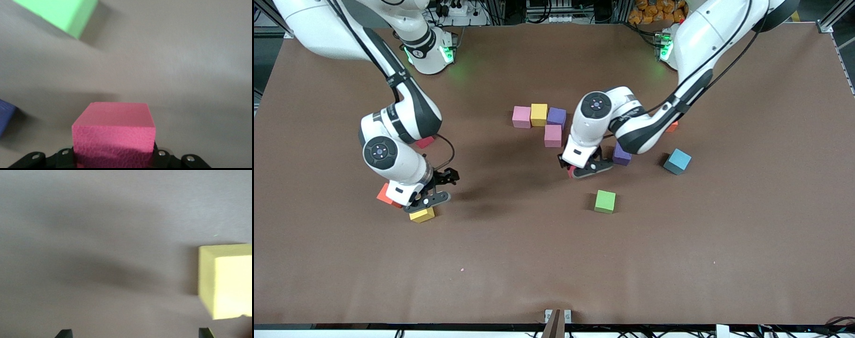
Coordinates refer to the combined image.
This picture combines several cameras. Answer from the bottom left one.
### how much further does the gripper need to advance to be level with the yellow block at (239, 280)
40 mm

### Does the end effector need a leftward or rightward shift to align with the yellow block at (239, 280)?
Right

